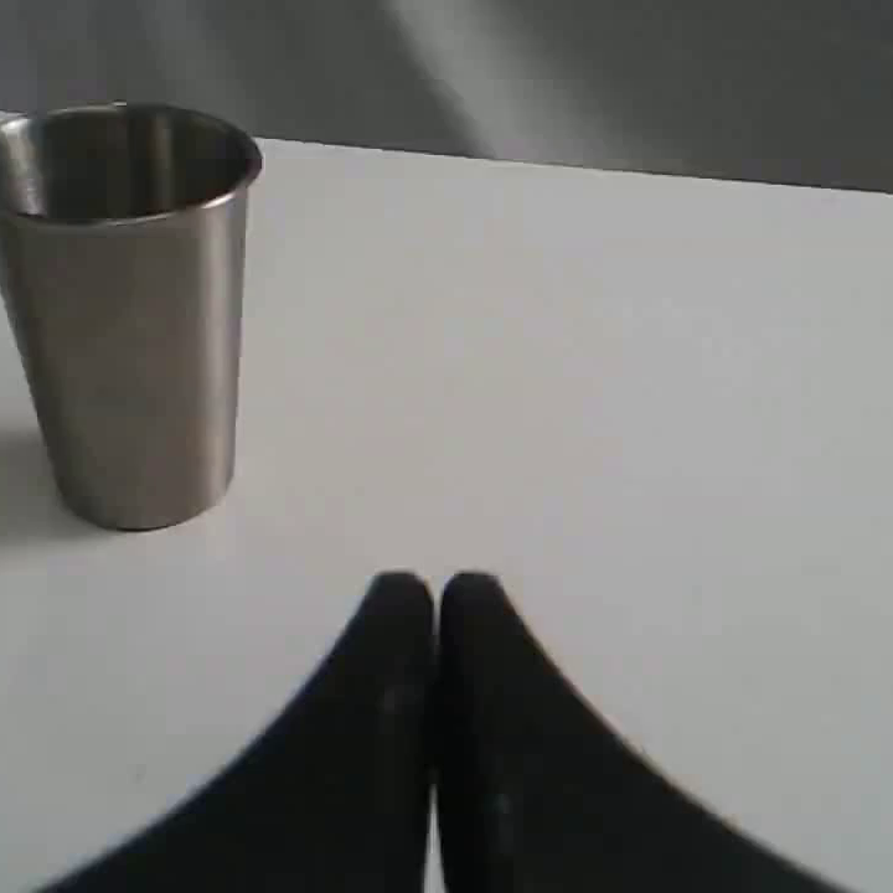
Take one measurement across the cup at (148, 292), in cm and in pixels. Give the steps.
Physical size: about 13.8 cm
Opposite edges: (85, 107), (220, 499)
Size in pixels = sqrt((220 - 85)^2 + (499 - 107)^2) = 415 px
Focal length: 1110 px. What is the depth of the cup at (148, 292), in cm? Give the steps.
Depth = focal length * physical size / size in pixels = 1110 * 13.8 / 415 = 36.9 cm
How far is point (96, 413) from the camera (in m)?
0.345
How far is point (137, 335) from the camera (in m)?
0.328
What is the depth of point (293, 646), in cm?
34.1
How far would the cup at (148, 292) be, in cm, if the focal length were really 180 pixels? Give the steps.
Depth = focal length * physical size / size in pixels = 180 * 13.8 / 415 = 6.0 cm
